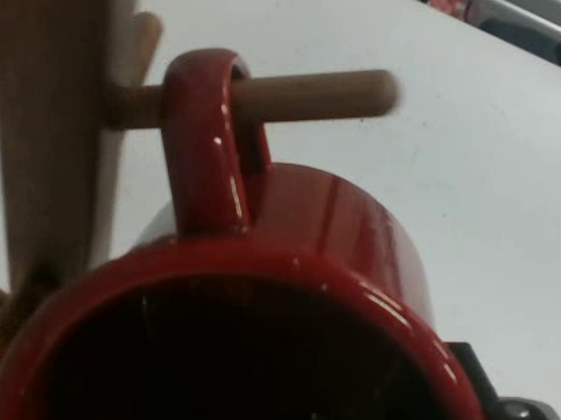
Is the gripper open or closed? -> Can't tell; its fingers aren't clearly visible
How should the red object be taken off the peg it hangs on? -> Slide it off the peg's free end
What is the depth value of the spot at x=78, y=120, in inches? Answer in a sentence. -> The spot at x=78, y=120 appears at a camera distance of 6.5 inches.
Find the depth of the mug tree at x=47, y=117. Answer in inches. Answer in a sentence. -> The mug tree at x=47, y=117 appears at a camera distance of 6.5 inches.
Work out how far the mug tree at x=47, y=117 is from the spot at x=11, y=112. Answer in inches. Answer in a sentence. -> In the real scene, the mug tree at x=47, y=117 and the spot at x=11, y=112 are separated by 0.3 inches, point to point.
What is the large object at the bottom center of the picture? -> A red mug
